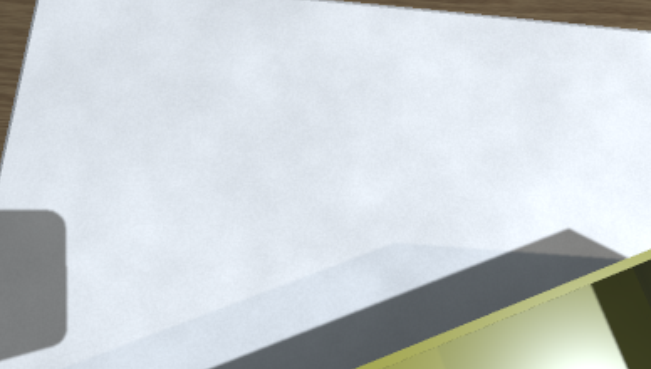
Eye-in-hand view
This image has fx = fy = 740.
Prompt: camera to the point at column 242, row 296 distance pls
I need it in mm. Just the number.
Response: 248

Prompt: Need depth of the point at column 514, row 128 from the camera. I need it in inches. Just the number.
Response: 10.0

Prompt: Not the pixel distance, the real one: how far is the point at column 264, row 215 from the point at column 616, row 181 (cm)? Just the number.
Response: 12.1

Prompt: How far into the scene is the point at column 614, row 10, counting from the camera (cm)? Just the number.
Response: 122.8

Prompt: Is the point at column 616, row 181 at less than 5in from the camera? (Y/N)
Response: N

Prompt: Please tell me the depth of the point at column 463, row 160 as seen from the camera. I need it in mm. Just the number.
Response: 253

